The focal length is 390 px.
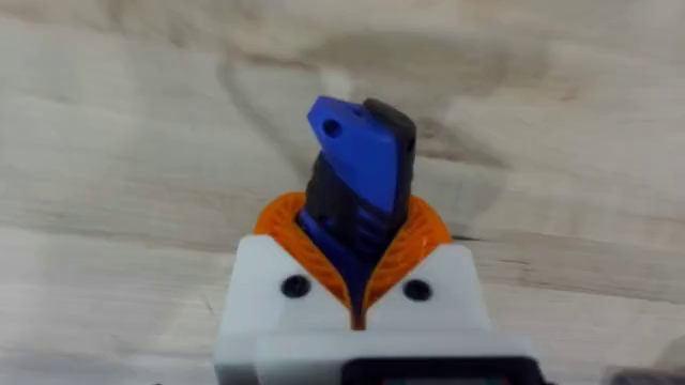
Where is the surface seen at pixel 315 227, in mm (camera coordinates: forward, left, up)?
(167, 14, -17)

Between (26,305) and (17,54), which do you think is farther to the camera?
(26,305)

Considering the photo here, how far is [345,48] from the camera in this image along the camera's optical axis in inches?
10.42

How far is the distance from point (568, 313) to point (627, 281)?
0.184ft

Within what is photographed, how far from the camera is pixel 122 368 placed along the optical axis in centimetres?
29.9

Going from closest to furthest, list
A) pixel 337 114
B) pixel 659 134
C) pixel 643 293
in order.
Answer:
pixel 337 114
pixel 659 134
pixel 643 293

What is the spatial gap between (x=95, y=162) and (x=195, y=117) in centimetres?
7.5

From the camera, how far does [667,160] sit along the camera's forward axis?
12.07 inches

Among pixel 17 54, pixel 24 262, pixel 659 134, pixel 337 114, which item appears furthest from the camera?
pixel 659 134

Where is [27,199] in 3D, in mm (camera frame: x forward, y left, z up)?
(268, 219, -9)

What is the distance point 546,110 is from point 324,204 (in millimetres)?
208

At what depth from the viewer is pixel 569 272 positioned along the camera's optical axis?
32.0 centimetres

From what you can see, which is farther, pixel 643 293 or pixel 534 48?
pixel 643 293

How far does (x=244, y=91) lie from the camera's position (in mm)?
266

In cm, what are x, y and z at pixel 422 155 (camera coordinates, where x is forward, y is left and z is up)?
(28.7, -5.5, 2.3)

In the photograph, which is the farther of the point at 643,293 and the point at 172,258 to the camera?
the point at 643,293

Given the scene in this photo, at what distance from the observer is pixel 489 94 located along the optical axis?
0.281 metres

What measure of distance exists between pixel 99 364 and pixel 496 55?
0.371 meters

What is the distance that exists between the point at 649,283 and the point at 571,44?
21.4 cm

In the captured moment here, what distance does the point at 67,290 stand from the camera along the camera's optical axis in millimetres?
284

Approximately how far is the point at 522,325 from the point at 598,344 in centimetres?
7.4

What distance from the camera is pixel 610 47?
0.921 ft

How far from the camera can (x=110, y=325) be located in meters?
0.292
